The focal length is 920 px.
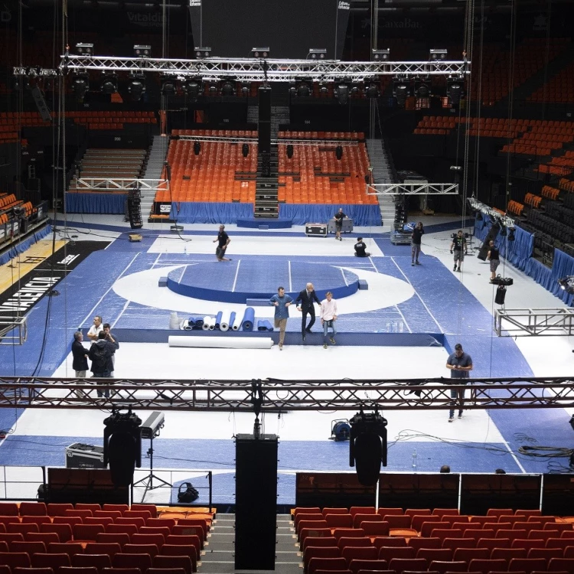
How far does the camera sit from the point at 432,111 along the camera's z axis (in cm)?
4091

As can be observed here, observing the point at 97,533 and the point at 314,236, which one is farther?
the point at 314,236

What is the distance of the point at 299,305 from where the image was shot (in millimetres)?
22219

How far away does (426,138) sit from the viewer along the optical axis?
3997 centimetres

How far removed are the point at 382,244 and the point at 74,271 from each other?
37.0 ft

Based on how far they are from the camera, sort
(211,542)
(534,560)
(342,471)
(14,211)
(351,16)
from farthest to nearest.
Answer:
1. (351,16)
2. (14,211)
3. (342,471)
4. (211,542)
5. (534,560)

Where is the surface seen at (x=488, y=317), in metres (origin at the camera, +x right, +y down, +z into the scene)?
(4.88, 0.73, 22.20)

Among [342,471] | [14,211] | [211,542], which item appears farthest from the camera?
[14,211]

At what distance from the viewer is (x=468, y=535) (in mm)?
10688

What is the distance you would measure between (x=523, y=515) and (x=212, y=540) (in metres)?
4.14

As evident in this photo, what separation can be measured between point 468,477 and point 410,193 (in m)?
20.1

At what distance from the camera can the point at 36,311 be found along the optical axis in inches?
872

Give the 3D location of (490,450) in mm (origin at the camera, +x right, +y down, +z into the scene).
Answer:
(3328, 2676, 15031)

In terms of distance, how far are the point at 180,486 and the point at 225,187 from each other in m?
25.7

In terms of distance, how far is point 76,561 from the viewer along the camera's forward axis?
30.6ft

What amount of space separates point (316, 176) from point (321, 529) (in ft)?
95.1

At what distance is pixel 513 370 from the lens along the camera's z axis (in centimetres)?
1839

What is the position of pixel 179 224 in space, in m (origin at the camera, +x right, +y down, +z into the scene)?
(-4.18, -2.42, 35.66)

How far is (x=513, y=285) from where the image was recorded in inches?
1019

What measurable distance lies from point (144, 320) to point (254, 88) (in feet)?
84.7

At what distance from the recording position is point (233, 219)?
36.3m

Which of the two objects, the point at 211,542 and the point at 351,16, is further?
the point at 351,16

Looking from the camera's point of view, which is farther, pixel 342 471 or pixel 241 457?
pixel 342 471
